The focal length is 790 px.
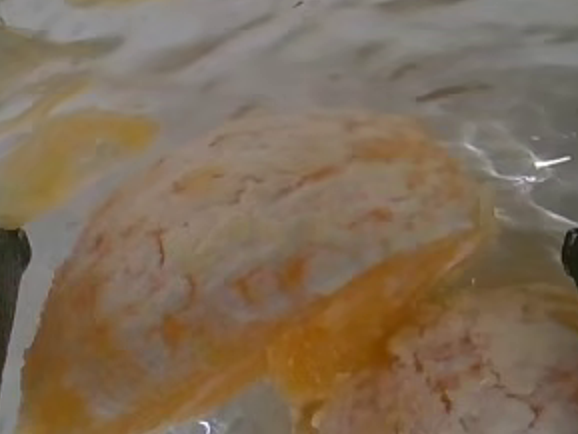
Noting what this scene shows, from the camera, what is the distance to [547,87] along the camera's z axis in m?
0.11

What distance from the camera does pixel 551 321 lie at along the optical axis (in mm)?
97

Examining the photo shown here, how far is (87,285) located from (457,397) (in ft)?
0.15

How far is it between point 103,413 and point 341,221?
0.03 m

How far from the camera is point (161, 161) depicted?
9.9cm

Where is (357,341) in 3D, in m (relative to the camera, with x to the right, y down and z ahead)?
(0.008, 0.015, 0.094)

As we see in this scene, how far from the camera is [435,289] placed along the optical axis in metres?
0.10

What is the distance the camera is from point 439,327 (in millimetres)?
95

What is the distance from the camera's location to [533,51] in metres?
0.10

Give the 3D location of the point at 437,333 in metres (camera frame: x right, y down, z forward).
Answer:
(0.017, 0.014, 0.095)

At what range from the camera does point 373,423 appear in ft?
0.31

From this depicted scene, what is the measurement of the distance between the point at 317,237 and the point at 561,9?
43mm

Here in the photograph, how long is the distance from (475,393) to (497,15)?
47 millimetres

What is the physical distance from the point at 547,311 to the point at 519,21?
0.04 m

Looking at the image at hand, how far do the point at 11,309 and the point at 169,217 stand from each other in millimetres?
22

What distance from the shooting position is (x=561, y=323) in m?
0.10

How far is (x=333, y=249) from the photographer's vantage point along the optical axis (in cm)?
8.9

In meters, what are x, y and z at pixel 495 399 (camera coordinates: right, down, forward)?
(0.023, 0.020, 0.091)
